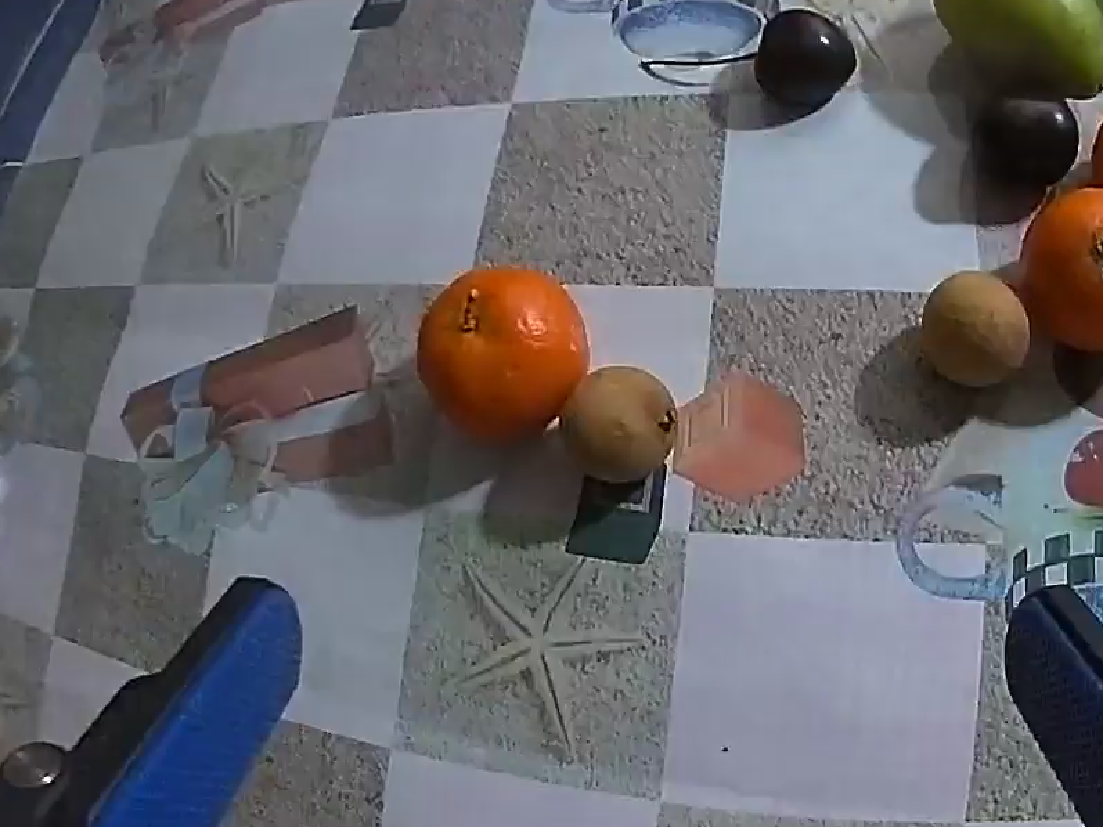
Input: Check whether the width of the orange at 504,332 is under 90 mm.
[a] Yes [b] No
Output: [a] Yes
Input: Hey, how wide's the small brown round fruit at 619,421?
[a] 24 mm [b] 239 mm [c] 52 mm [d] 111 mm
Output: [a] 24 mm
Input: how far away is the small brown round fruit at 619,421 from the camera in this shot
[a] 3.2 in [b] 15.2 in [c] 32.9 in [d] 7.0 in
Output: [d] 7.0 in
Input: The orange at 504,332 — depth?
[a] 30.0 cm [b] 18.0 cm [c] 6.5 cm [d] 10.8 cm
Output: [b] 18.0 cm
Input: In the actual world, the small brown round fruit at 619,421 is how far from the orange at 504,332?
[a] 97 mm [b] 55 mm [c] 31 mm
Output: [c] 31 mm
